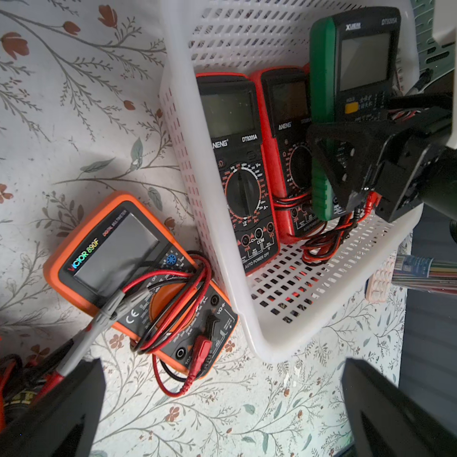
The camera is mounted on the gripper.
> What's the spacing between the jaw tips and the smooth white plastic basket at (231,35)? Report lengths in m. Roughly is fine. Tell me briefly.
Approximately 0.23 meters.
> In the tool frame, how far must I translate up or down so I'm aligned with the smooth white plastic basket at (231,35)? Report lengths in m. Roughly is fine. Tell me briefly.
Move the gripper 0.13 meters up.
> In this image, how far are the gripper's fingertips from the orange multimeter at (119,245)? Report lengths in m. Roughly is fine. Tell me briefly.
Estimated at 0.12 meters.
